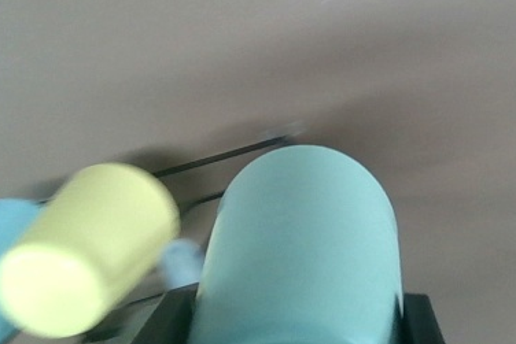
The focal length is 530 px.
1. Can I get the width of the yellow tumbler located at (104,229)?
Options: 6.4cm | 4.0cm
6.4cm
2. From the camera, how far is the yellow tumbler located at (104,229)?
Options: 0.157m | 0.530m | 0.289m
0.289m
